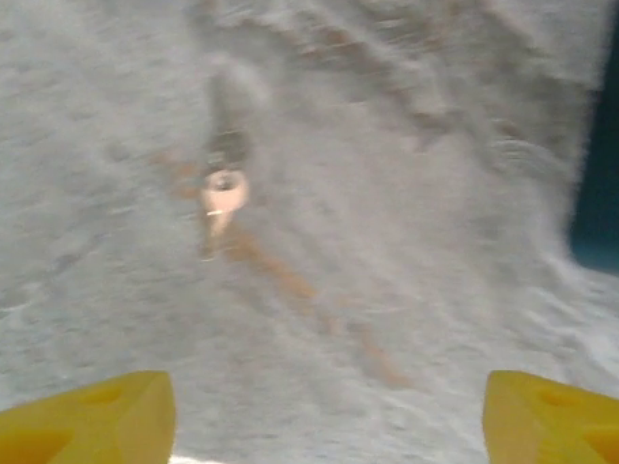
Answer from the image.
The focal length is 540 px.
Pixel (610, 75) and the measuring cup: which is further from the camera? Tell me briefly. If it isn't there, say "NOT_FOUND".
NOT_FOUND

Is there a small brass-coloured key in this image? Write 1 for yes and 0 for no.
1

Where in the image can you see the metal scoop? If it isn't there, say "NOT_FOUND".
NOT_FOUND

